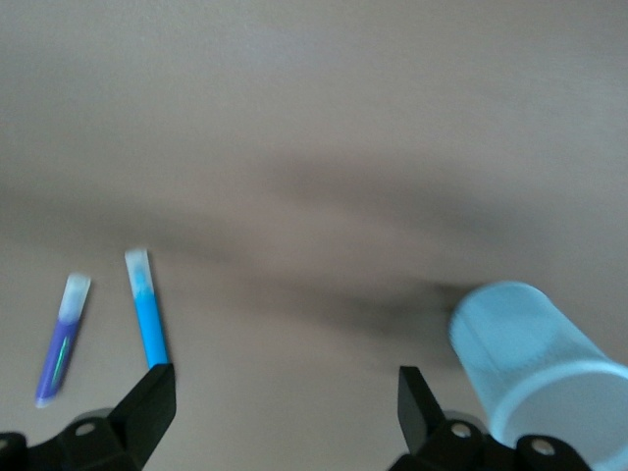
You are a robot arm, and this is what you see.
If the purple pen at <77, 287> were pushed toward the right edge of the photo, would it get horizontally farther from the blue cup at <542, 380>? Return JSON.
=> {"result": "no"}
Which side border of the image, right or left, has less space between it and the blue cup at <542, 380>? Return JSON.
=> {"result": "right"}
